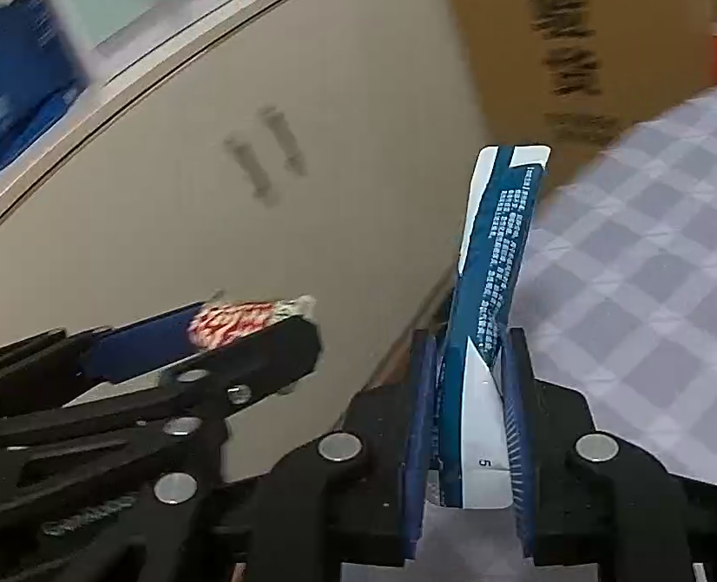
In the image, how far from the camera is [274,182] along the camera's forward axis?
0.775 m

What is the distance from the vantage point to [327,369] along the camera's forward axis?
3.181 ft

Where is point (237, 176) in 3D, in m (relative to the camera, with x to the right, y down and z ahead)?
(-0.172, -0.154, 0.727)

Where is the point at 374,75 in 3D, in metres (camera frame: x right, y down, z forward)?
(0.019, -0.357, 0.848)

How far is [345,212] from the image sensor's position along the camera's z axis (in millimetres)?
896

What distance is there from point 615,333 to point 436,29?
2.887ft

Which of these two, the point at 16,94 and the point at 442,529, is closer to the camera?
the point at 442,529

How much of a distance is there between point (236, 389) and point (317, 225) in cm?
73.7

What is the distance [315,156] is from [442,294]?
1.598ft

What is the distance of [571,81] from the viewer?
2.864 ft

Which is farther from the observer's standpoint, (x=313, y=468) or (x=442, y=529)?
(x=442, y=529)

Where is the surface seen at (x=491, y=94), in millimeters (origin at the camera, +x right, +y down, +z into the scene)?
(267, -403, 1022)

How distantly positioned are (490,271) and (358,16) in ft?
2.588

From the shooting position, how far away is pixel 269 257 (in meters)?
0.807

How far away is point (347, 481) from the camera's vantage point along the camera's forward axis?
79 millimetres

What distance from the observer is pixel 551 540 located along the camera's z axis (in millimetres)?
66

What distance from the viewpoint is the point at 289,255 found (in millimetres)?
834

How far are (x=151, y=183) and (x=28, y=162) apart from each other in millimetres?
167

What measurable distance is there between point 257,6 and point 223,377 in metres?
0.676

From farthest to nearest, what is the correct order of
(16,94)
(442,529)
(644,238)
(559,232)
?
(16,94), (559,232), (644,238), (442,529)

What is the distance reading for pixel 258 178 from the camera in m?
0.753

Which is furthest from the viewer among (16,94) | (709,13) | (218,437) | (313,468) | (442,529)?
(709,13)

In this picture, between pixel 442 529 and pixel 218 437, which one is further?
pixel 442 529
